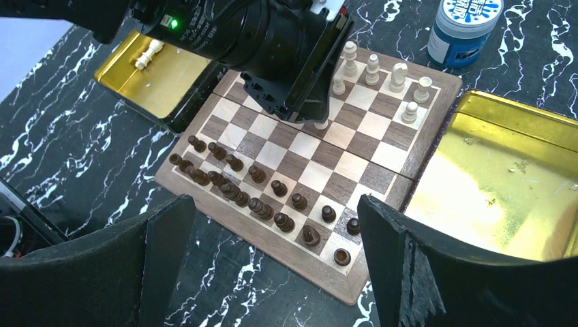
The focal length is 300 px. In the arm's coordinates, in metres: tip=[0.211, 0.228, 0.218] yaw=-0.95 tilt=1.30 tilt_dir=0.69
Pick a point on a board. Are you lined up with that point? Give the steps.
Board: at (330, 169)
Spot straight below the gripper: (321, 250)
Error right in the picture ≈ 0.016 m
Error up in the picture ≈ 0.087 m
Picture right, in the arm's axes = (cos(yaw), sin(yaw)) = (cos(-0.95), sin(-0.95)) = (0.582, -0.813)
Picture up, in the arm's axes = (-sin(yaw), cos(yaw)) = (0.813, 0.582)
Move = error right × picture right + error up × picture up = 0.016 × (0.582, -0.813) + 0.087 × (0.813, 0.582) = (0.080, 0.038) m
Goal = tip + move = (0.211, 0.228) + (0.080, 0.038) = (0.291, 0.266) m
Distance to move = √(0.080² + 0.038²) = 0.089 m
Lined up (within 0.02 m)? 0.089 ≥ 0.02, so no
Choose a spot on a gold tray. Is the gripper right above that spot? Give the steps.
Gold tray: at (494, 197)
Spot straight below the gripper: (321, 250)
Error right in the picture ≈ 0.184 m
Error up in the picture ≈ 0.048 m
Picture right, in the arm's axes = (cos(yaw), sin(yaw)) = (cos(-0.95), sin(-0.95)) = (0.582, -0.813)
Picture up, in the arm's axes = (-sin(yaw), cos(yaw)) = (0.813, 0.582)
Move = error right × picture right + error up × picture up = 0.184 × (0.582, -0.813) + 0.048 × (0.813, 0.582) = (0.146, -0.122) m
Goal = tip + move = (0.211, 0.228) + (0.146, -0.122) = (0.357, 0.106) m
Distance to move = √(0.146² + (-0.122)²) = 0.190 m
Lined up (within 0.02 m)? 0.190 ≥ 0.02, so no
